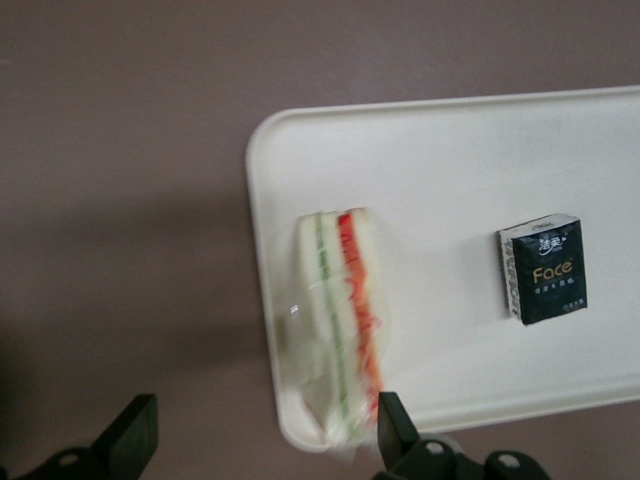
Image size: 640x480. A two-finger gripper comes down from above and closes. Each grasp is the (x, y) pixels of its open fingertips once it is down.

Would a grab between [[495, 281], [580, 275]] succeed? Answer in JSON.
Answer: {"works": true}

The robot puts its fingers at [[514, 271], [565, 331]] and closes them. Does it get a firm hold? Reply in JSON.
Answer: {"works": false, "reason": "finger_hits_object"}

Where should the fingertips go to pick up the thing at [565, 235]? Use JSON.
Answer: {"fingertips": [[487, 284], [585, 253]]}

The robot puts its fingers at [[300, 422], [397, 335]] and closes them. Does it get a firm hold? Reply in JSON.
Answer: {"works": false, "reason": "slips"}

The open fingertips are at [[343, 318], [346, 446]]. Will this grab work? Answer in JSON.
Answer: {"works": false, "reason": "slips"}

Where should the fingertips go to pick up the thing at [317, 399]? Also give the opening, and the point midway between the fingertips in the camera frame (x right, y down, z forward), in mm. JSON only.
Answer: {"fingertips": [[274, 403], [413, 367]], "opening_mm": 86, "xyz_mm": [13, 84, 232]}

